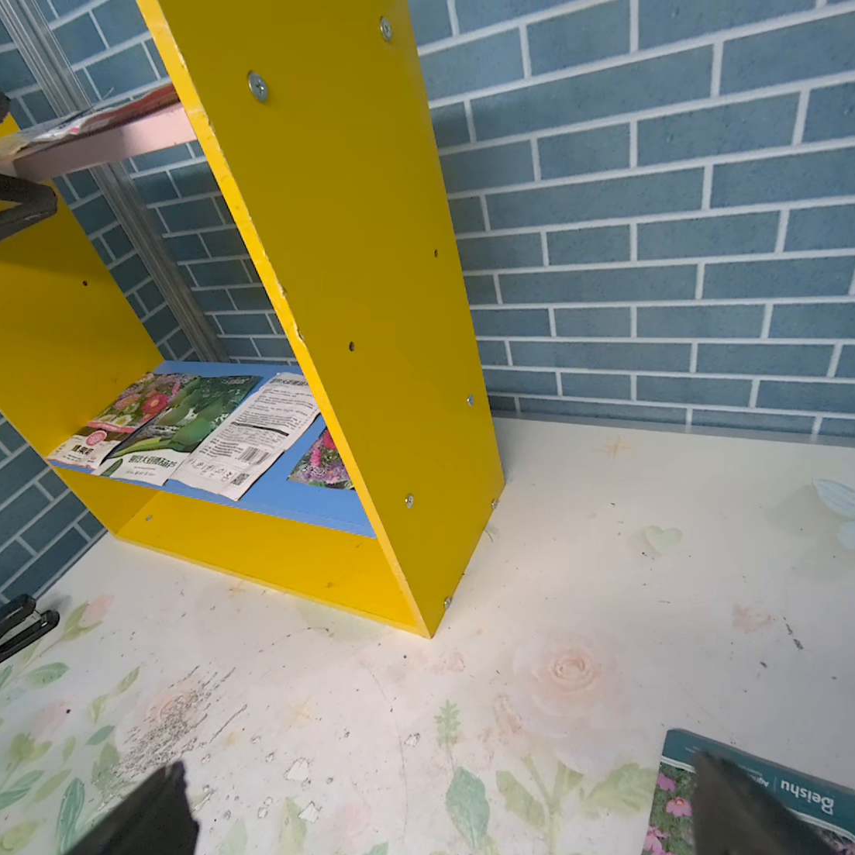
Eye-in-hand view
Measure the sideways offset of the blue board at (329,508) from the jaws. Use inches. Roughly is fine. left: 3 inches
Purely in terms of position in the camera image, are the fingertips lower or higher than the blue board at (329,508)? lower
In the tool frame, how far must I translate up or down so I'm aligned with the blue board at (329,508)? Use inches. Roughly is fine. down: 5 inches
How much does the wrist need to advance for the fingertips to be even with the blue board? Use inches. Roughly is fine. 12 inches
